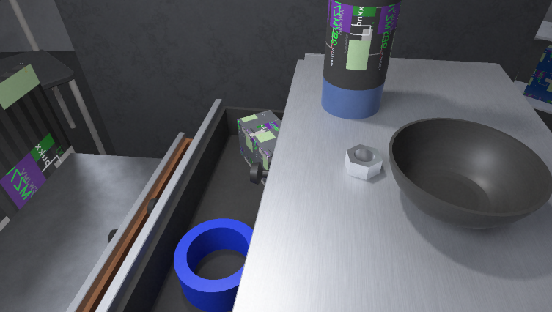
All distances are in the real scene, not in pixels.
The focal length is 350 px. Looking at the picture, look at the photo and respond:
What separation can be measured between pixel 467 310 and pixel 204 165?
418 millimetres

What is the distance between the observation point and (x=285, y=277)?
0.855 feet

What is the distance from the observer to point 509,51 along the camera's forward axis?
71.8 centimetres

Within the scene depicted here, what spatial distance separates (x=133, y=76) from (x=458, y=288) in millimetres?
832

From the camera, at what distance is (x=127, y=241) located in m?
0.525

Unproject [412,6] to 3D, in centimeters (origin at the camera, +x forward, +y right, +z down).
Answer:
(68.4, 26.9, -29.6)

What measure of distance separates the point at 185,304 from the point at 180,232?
10.1 cm

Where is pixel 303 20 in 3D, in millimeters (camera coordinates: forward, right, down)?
(725, 56, -284)

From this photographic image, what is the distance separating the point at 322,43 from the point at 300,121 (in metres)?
0.393

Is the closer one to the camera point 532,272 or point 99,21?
point 532,272

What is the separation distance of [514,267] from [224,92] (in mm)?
713

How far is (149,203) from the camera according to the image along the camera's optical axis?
1.590 feet

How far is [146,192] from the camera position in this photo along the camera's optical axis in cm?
58.6

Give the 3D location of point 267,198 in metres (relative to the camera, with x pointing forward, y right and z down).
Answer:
(0.335, -0.008, 0.041)

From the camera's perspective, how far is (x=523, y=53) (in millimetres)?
717

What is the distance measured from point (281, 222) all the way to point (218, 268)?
0.655 feet

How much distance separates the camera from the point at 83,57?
0.840 metres

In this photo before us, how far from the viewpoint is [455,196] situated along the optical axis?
1.039 feet

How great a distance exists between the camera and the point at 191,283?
0.390 m
